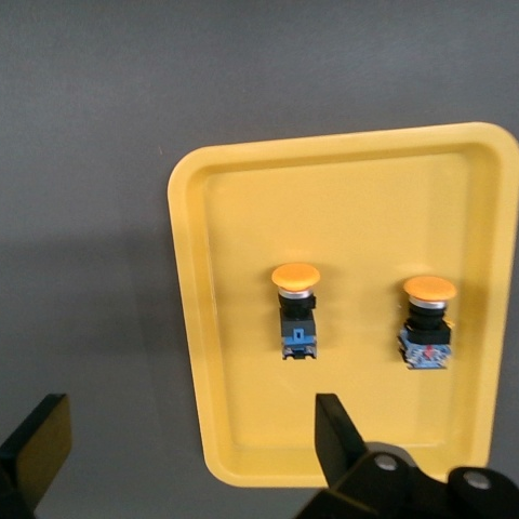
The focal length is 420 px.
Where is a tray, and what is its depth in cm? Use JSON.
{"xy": [220, 281], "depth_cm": 38.5}
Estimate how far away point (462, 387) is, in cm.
38.4
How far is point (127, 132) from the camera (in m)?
0.36
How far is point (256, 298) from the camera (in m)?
0.39
